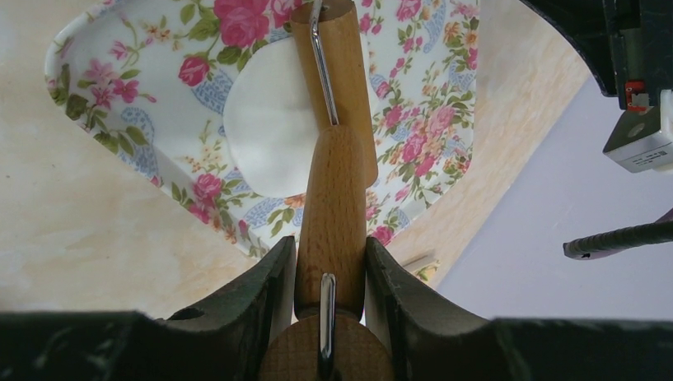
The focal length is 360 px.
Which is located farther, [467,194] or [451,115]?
[467,194]

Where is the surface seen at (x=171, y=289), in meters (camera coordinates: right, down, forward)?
(-0.109, 0.066, 0.234)

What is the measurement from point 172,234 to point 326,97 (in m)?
0.12

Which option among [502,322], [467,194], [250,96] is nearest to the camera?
[502,322]

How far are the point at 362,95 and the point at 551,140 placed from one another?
0.47 m

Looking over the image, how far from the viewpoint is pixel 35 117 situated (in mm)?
133

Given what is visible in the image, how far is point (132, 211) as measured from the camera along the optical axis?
18.1 cm

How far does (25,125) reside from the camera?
5.19 inches

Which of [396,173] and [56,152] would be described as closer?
[56,152]

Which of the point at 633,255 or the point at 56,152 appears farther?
the point at 633,255

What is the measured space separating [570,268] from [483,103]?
0.33 metres

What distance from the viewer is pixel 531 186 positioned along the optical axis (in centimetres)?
55.1

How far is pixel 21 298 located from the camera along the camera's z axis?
0.17 metres

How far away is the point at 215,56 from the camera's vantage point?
157mm

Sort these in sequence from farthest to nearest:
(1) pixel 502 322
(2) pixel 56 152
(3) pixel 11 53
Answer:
(2) pixel 56 152, (3) pixel 11 53, (1) pixel 502 322

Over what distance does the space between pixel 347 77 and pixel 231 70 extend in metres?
0.05

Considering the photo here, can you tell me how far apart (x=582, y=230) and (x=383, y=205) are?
35.3 cm

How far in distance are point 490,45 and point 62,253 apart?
1.057ft

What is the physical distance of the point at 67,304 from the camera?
7.54 inches

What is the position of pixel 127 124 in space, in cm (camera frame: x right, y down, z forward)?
(-8.9, -2.8, 15.1)

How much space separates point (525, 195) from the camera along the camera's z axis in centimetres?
55.9

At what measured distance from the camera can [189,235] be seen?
0.708 ft

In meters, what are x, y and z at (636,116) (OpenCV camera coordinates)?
(0.181, -0.045, 0.212)
